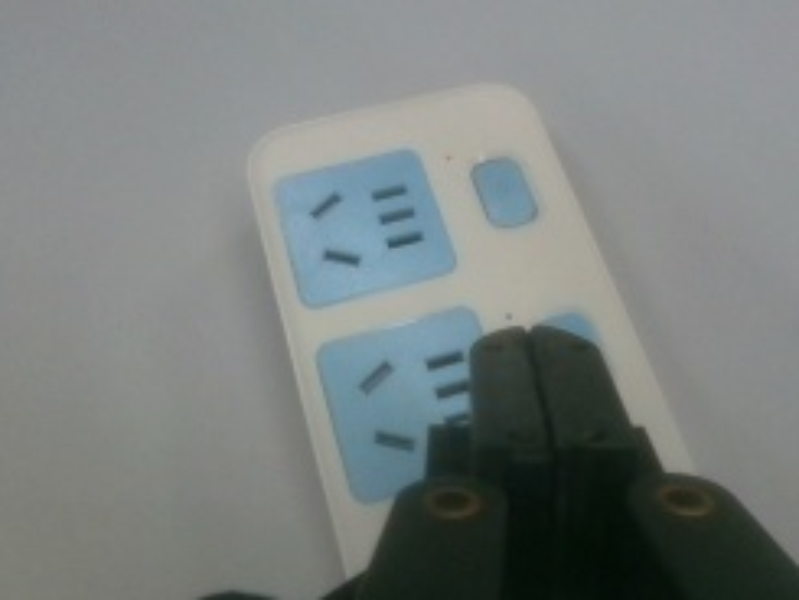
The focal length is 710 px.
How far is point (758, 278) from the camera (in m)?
0.19
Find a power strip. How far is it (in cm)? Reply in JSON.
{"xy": [428, 246], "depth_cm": 15.6}
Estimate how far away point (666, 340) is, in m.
0.18
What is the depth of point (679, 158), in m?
0.21
